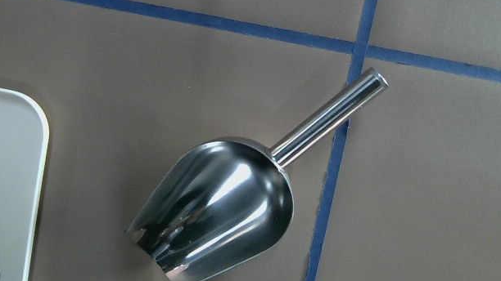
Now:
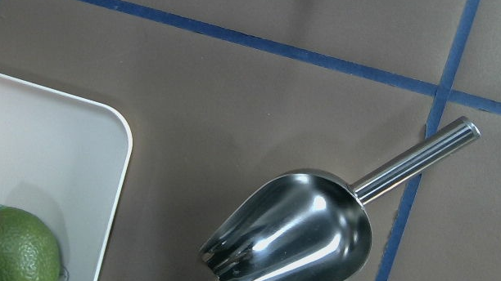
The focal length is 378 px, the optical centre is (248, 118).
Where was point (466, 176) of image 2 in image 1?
[390, 131]
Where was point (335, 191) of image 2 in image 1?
[256, 157]
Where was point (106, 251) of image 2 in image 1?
[35, 244]
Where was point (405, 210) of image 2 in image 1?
[334, 171]
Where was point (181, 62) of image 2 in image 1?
[92, 40]
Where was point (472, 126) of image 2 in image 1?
[379, 76]
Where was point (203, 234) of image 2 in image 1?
[134, 216]
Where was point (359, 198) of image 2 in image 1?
[277, 162]
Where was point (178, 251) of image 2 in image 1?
[111, 236]
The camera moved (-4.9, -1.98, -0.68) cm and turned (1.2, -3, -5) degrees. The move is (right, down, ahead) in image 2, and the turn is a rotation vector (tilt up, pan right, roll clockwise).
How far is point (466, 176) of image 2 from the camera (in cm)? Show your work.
Same point in image 1: (390, 131)
Lens distortion: small
Without the rotation = (390, 131) rotated by (-1.2, 3, 5) degrees = (411, 153)
Disparity in x = 411 - 466 = -55 px
Pixels from centre = 411 - 248 = 163 px
Depth = (focal length * move right - pixels from centre * move ahead) / disparity = (378 * (-4.9) - 163 * (-0.68)) / (-55) = (-1852.2 - (-110.84)) / (-55) = -1741.36 / (-55) = 31.7 cm
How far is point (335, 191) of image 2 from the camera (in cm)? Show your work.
Same point in image 1: (256, 157)
Lens distortion: small
Without the rotation = (256, 157) rotated by (-1.2, 3, 5) degrees = (272, 167)
Disparity in x = 272 - 335 = -63 px
Pixels from centre = 272 - 248 = 24 px
Depth = (focal length * move right - pixels from centre * move ahead) / disparity = (378 * (-4.9) - 24 * (-0.68)) / (-63) = (-1852.2 - (-16.32)) / (-63) = -1835.88 / (-63) = 29.1 cm
